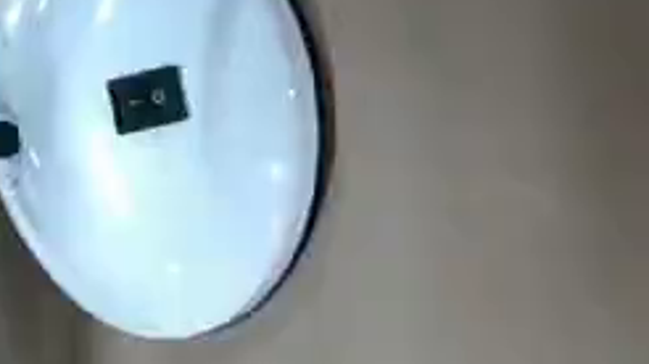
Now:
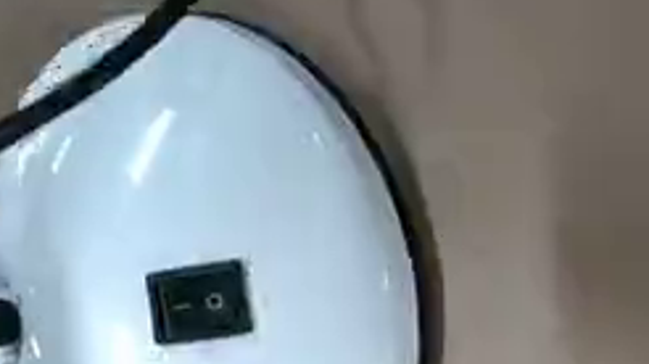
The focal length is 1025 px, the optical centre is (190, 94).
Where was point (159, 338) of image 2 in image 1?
[119, 128]
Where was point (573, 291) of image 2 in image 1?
[418, 66]
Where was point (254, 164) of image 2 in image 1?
out of view
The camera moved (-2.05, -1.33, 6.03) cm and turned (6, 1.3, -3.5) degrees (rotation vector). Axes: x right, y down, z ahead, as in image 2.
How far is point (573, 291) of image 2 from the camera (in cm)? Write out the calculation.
Match in image 1: (418, 66)
Lens distortion: small
Corrected for the turn = (418, 66) rotated by (-6, -1.3, 3.5) degrees = (392, 187)
Shift in x = 392 − 573 = -181 px
Pixels from centre = 392 − 190 = 202 px
Depth = (focal length × move right − pixels from centre × move ahead) / shift = (1025 × (-2.05) − 202 × 6.03) / (-181) = (-2101.25 − 1218.06) / (-181) = -3319.31 / (-181) = 18.3 cm
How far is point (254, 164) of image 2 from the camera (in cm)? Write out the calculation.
Match in image 1: out of view, so can't triangulate
Depth ≈ 21.8 cm
